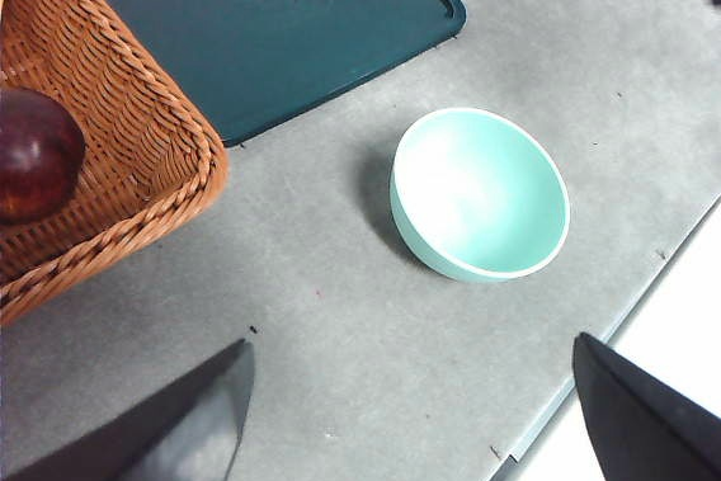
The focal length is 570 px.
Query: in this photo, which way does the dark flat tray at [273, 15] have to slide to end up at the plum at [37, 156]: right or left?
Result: Left
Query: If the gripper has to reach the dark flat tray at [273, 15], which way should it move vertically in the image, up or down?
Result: Up
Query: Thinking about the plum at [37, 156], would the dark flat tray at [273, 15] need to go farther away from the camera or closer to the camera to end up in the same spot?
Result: Closer
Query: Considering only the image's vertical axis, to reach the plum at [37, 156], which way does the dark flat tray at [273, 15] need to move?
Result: Down
